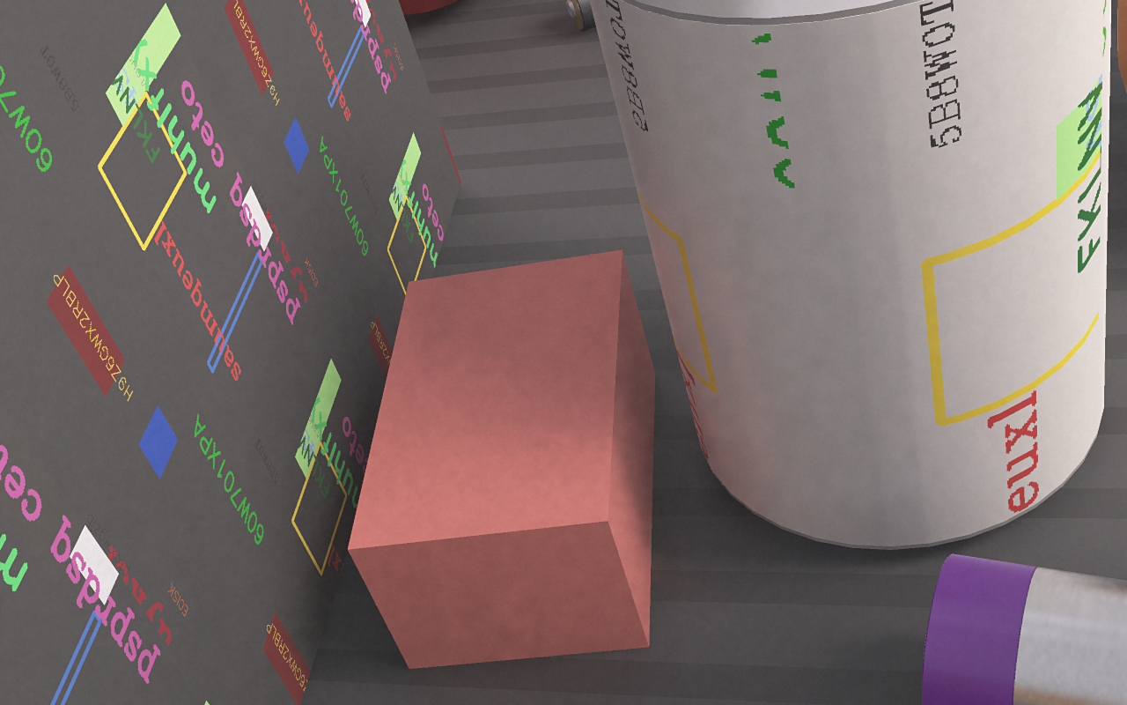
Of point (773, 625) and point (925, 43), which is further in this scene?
point (773, 625)

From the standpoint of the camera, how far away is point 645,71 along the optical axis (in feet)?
0.636

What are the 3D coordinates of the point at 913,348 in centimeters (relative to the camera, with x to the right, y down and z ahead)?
(5.1, -0.1, 20.7)

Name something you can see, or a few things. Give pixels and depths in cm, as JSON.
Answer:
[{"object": "block", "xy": [513, 467], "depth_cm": 23.2}]

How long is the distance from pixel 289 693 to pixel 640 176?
0.108 meters

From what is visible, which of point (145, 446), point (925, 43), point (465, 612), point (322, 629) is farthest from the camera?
point (322, 629)

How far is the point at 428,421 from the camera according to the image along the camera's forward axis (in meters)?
0.245

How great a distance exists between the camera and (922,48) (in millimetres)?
175

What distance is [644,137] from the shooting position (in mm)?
205

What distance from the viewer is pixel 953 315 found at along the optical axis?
20.4 centimetres

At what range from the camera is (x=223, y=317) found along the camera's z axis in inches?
9.14

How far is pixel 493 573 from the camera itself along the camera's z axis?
0.751ft

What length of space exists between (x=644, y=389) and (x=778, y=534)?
4.0cm

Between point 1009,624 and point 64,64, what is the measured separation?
0.499 ft

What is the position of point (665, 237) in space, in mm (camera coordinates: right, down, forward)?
(16, -18, 219)

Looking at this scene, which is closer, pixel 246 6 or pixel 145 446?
pixel 145 446

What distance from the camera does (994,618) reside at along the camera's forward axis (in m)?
0.198

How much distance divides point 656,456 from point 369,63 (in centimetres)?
10.7
